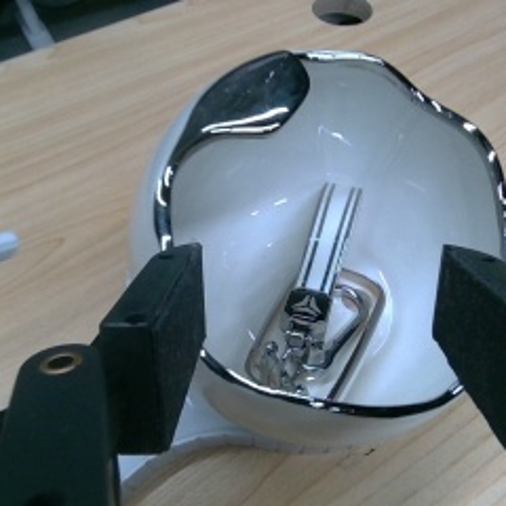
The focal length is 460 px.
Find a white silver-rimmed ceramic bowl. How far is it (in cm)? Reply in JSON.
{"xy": [321, 173], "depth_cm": 19.8}
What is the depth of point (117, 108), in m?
0.30
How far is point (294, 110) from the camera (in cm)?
13.2
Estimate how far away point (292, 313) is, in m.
0.17
